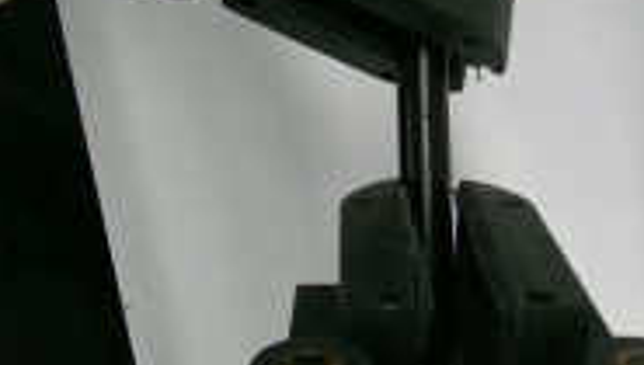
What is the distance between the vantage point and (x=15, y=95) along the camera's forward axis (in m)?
0.302

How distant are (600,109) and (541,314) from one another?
0.121m

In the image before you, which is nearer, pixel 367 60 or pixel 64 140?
pixel 367 60

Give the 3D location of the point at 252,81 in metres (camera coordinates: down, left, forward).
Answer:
(-0.027, 0.018, 0.205)

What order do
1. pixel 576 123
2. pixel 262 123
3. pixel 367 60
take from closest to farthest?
pixel 367 60 → pixel 576 123 → pixel 262 123

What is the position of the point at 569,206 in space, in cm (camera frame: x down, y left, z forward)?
(0.6, -6.0, 18.0)

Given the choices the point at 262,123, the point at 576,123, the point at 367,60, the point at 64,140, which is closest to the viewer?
the point at 367,60

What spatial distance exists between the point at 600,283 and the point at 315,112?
8.3 centimetres

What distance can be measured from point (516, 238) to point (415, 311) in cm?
1.7

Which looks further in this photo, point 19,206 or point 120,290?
point 19,206

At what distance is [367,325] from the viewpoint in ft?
0.248

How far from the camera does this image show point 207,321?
0.203 meters

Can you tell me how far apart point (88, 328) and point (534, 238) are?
0.712ft

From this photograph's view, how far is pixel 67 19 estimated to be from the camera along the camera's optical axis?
0.719 feet

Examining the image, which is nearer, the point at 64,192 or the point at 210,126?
the point at 210,126

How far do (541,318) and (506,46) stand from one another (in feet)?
0.115

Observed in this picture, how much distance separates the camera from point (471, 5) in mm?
84

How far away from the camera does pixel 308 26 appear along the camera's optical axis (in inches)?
4.30

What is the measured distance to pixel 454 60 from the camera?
0.305 ft

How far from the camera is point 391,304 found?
0.077 m

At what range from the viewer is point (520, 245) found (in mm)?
84

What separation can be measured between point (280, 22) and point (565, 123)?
0.098 meters

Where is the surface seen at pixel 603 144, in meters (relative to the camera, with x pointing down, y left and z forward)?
(-0.009, -0.068, 0.179)
